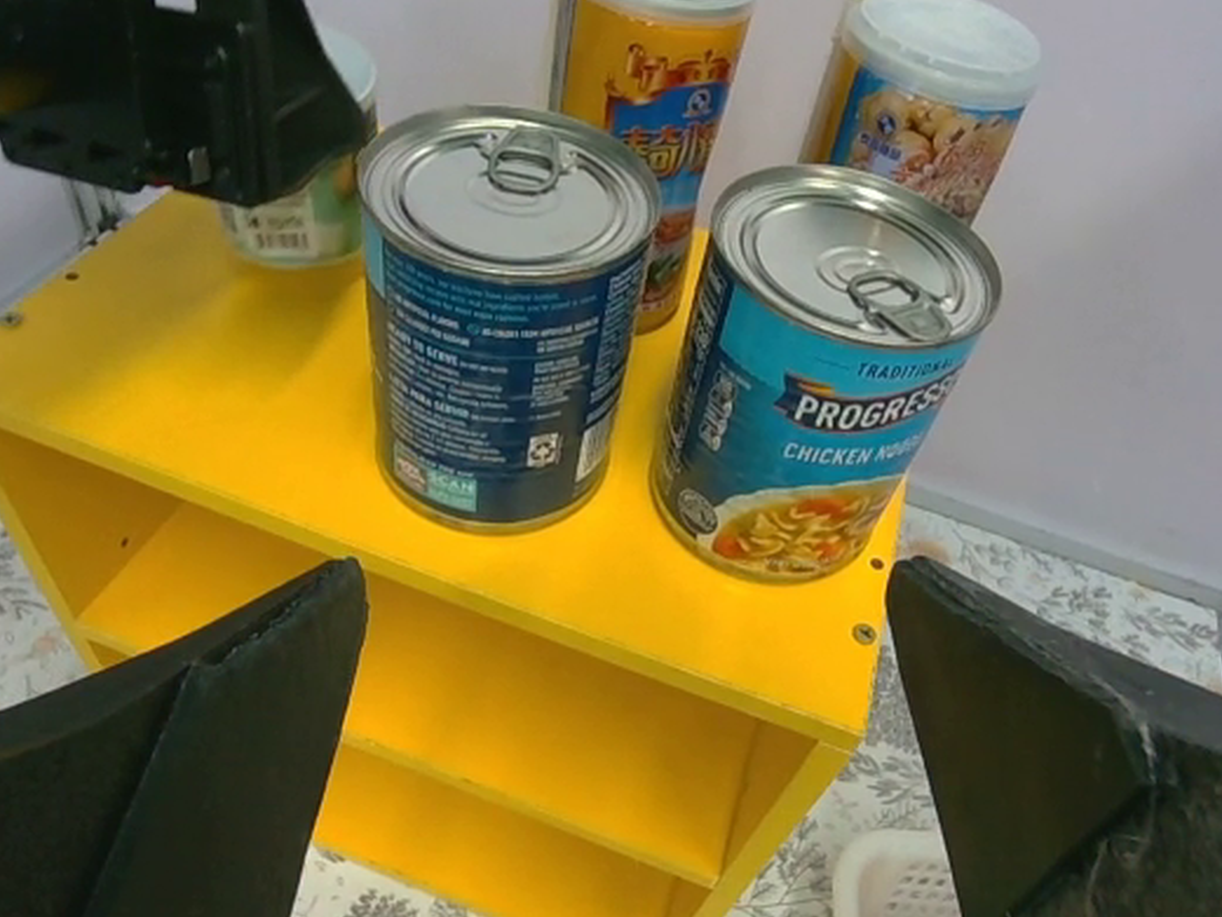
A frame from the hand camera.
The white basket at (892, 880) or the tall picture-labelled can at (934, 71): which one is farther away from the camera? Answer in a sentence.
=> The white basket is further.
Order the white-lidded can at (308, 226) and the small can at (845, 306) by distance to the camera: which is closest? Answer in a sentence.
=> The small can is closer to the camera.
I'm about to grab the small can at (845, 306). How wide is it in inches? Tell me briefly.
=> 3.1 inches
